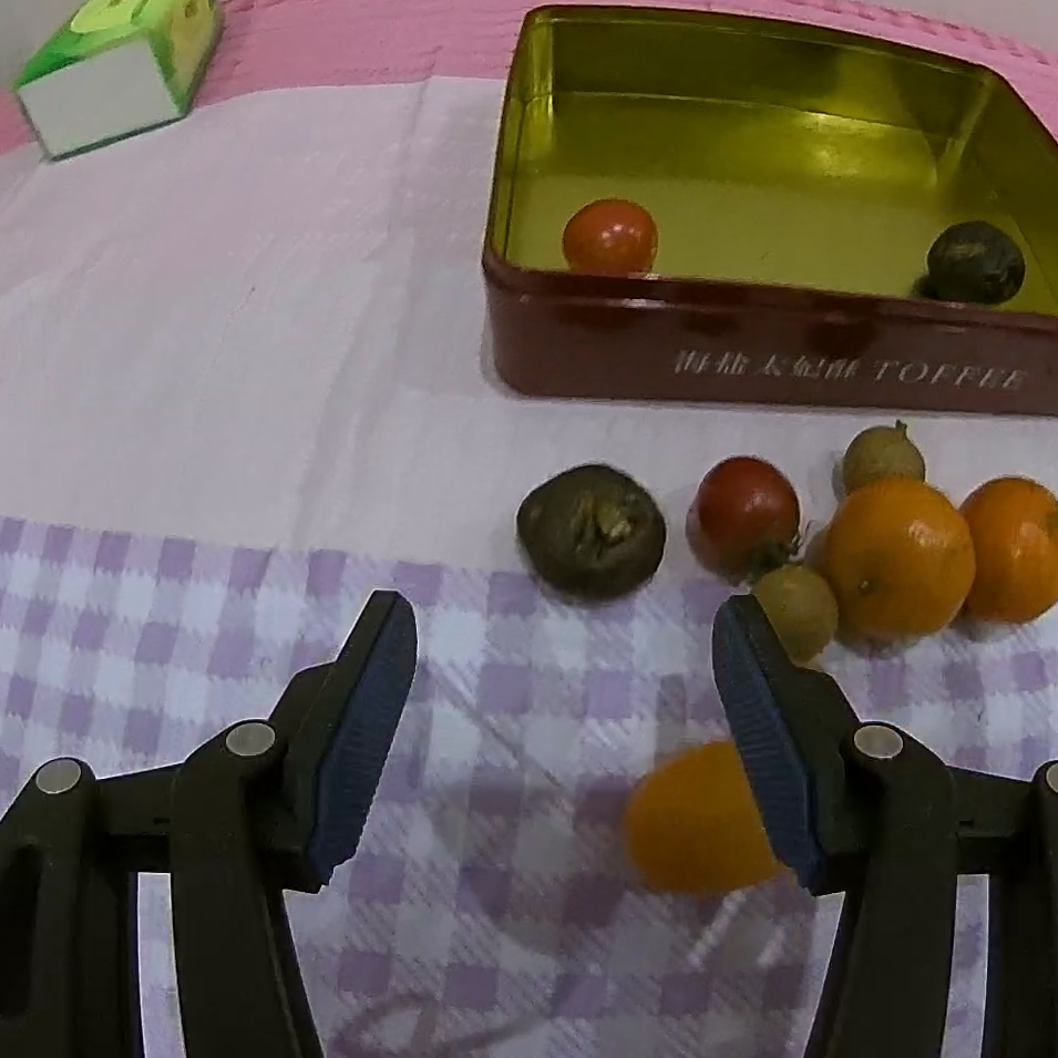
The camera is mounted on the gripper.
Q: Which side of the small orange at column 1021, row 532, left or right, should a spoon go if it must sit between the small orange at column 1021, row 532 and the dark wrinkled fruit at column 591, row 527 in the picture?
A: Left
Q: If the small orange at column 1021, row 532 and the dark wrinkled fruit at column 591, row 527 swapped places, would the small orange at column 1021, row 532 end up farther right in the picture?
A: No
